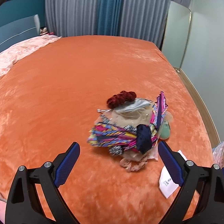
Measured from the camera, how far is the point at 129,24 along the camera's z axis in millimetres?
1342

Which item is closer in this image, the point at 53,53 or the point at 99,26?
the point at 53,53

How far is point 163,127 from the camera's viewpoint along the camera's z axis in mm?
239

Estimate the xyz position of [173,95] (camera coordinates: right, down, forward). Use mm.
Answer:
(255, -70, 383)

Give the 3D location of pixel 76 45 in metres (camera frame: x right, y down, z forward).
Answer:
(-0.345, -0.634, 0.829)

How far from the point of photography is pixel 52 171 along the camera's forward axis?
66 millimetres

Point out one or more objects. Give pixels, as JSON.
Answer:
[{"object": "pink quilt", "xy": [5, 58]}]

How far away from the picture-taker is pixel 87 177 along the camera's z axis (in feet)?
0.615

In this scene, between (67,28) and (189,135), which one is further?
(67,28)

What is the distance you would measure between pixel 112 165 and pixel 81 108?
0.616ft

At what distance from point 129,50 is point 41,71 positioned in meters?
0.652

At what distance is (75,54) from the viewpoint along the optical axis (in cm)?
64.7

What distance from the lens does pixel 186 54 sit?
4.614ft

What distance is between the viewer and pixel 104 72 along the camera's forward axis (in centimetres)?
46.5

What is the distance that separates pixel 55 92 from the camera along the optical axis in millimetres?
361

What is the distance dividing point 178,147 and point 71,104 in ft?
1.116

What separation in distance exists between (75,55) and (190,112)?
0.734 meters

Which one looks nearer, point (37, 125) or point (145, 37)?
point (37, 125)
